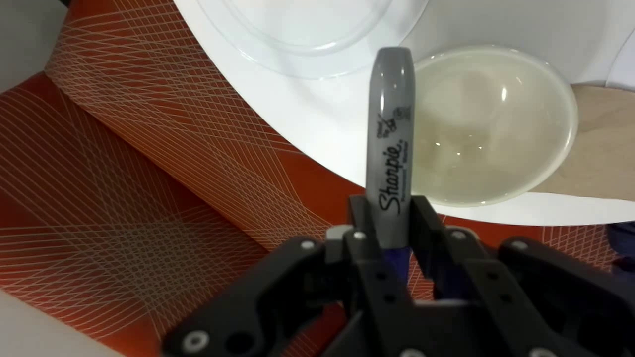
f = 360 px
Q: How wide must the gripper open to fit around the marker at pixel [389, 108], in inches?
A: 0.8 inches.
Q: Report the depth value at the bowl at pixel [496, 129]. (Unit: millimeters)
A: 283 millimeters.
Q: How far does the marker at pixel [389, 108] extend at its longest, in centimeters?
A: 8.7 centimeters.
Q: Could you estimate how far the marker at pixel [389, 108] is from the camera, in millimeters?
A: 151 millimeters.
